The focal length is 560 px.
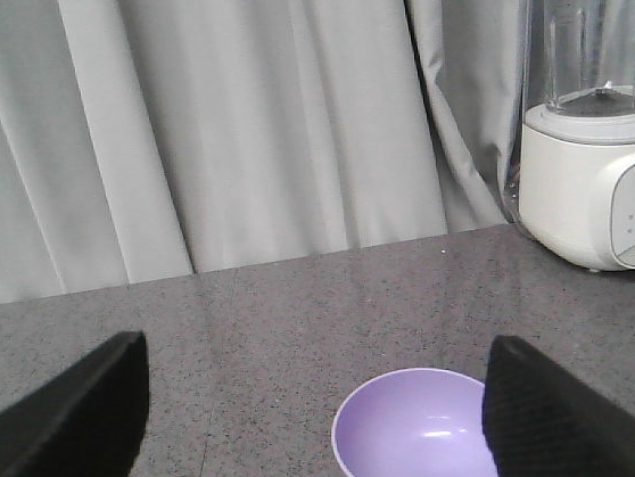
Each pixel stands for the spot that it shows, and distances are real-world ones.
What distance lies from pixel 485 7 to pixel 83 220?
0.611 meters

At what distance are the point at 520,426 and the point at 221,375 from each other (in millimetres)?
534

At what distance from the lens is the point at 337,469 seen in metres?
0.463

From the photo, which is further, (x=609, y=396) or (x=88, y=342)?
(x=88, y=342)

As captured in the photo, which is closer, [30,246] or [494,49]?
[494,49]

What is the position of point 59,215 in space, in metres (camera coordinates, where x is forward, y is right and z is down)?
(0.784, -0.354, -0.031)

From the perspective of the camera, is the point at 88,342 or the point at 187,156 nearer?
the point at 88,342

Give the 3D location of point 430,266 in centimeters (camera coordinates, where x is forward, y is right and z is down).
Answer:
(74.8, 15.0, 3.8)

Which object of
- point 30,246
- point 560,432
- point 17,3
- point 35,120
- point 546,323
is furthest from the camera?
point 30,246

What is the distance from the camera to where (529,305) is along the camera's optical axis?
0.635 m

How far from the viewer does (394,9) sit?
69.9 centimetres

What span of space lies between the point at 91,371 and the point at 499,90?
0.773 meters

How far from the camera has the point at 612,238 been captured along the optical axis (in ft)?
2.006

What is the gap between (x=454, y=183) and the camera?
817 mm

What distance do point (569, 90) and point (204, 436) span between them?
1.906 feet

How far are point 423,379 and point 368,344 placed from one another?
0.501ft

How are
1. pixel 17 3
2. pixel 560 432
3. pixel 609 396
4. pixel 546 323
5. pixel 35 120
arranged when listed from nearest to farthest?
pixel 560 432 < pixel 609 396 < pixel 546 323 < pixel 17 3 < pixel 35 120

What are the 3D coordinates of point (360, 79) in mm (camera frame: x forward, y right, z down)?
(744, 56, -210)

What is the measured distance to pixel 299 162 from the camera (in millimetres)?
786

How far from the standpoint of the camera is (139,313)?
0.749m

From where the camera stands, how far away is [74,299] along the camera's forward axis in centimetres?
81.3

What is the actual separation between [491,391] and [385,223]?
0.722 metres

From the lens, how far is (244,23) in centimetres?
70.1
